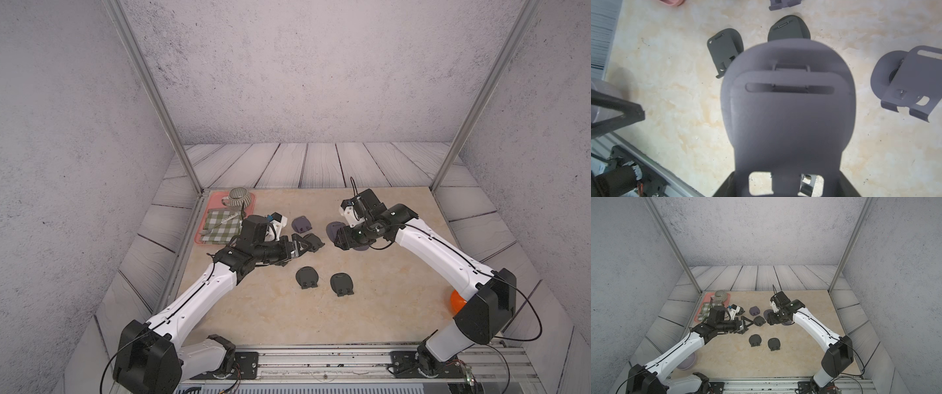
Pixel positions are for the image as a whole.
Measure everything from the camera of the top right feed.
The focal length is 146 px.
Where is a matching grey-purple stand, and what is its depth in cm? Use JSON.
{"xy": [920, 83], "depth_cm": 18.0}
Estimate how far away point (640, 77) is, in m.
0.392
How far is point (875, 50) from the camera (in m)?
0.246
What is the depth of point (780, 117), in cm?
7.2
